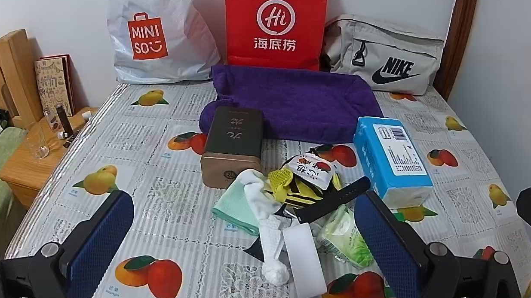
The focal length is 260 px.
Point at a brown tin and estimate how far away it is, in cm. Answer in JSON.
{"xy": [232, 148], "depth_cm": 35.5}
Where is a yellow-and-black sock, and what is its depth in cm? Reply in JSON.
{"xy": [303, 191], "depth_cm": 33.1}
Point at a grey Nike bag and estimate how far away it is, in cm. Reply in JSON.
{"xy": [387, 62], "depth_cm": 57.4}
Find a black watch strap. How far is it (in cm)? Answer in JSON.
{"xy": [339, 197], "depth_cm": 31.8}
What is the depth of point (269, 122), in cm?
44.7
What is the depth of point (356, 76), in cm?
60.0
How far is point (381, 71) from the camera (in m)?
0.58
